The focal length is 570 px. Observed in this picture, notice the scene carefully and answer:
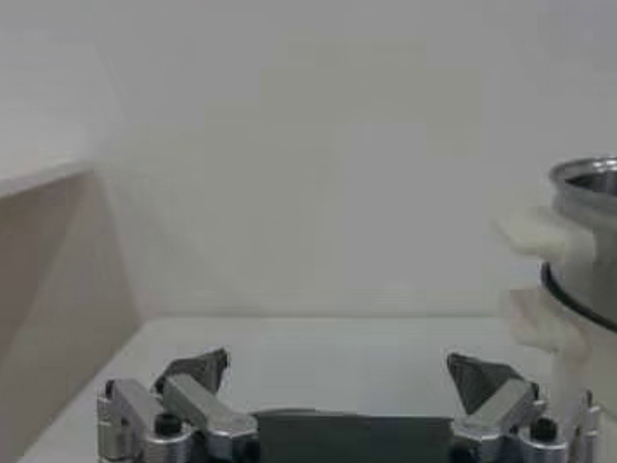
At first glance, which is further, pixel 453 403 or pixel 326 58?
pixel 326 58

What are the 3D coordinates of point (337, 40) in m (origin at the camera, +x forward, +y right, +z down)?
(0.605, 0.030, -0.203)

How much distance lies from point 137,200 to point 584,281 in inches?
20.41

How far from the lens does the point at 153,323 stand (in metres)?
0.73

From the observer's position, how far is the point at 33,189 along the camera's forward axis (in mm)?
604

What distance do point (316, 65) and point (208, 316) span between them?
0.34m

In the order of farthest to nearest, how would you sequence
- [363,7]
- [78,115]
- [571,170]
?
[78,115], [363,7], [571,170]

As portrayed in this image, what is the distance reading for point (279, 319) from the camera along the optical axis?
71.5cm

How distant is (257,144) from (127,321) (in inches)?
11.31

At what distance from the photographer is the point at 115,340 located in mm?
722

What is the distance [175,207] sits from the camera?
692 millimetres

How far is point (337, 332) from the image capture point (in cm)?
67.6

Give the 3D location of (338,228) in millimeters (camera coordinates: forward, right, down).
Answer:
(682, 36, -4)

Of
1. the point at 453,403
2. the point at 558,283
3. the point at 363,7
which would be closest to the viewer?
the point at 558,283

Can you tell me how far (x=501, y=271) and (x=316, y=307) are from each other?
0.23m

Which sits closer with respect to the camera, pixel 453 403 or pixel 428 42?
pixel 453 403

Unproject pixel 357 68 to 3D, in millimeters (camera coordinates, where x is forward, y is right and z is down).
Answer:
(614, 53, -176)

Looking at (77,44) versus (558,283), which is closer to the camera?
(558,283)

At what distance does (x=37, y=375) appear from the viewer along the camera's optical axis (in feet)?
1.86

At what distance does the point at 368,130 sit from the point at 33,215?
372 millimetres

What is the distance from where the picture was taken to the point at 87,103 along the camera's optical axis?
2.152 ft

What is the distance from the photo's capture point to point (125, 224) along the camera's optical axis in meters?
0.71

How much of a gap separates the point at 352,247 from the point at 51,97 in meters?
0.39
